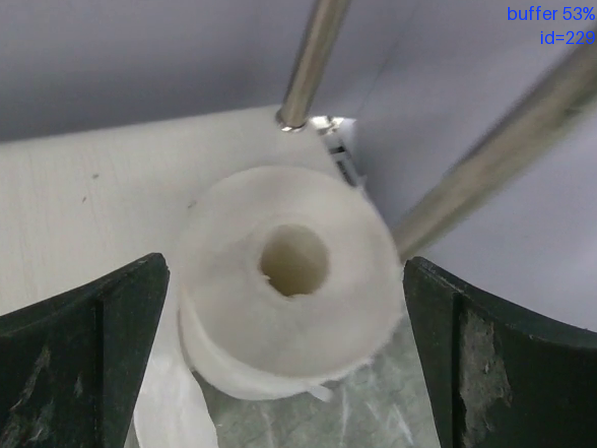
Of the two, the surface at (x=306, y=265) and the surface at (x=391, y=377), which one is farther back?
the surface at (x=391, y=377)
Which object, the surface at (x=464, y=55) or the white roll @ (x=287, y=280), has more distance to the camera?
the surface at (x=464, y=55)
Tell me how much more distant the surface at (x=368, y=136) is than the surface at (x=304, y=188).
26.1 centimeters
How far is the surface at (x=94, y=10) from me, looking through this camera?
27.0 centimeters
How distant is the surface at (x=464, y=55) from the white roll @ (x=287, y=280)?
24.9 centimeters
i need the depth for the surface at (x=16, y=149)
29.1 centimeters
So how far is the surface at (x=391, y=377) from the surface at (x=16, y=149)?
34.9 centimeters
